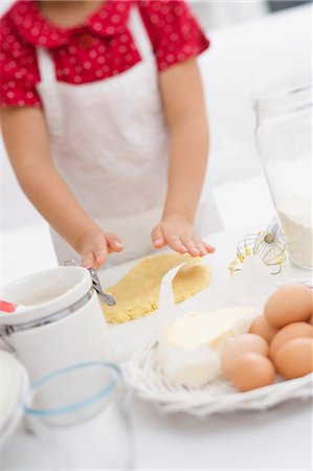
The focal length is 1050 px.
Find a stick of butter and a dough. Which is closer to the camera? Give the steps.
Stick of butter: pixel (205, 328), depth ≈ 120.7 cm
Dough: pixel (149, 285), depth ≈ 152.9 cm
Comparison: 120.7 < 152.9
Closer to the camera: stick of butter
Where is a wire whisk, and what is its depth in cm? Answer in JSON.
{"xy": [262, 249], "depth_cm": 151.0}
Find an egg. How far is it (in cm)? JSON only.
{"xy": [241, 349], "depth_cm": 113.5}
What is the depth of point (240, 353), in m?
1.13
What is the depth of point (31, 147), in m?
1.89
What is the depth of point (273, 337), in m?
1.16
